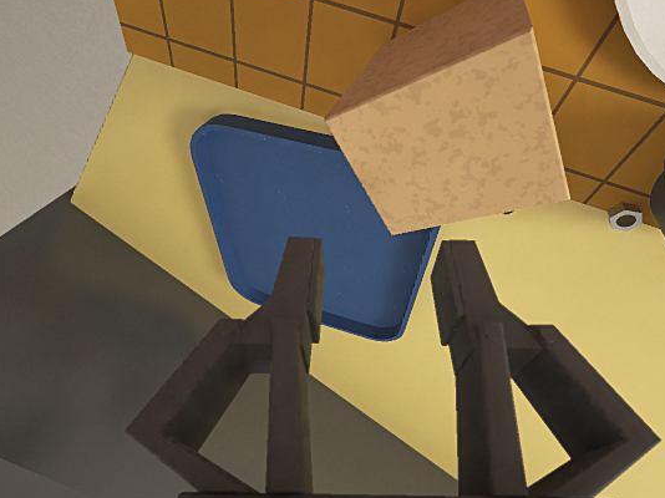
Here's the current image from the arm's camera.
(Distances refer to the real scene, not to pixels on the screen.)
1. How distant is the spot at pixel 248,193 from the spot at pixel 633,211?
0.288m
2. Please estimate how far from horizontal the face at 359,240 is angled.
0°
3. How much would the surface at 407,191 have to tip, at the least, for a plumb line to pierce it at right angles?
0°
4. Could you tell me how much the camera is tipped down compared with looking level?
39°
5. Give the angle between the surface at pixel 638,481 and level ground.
0°
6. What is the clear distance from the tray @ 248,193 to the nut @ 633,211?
0.103m
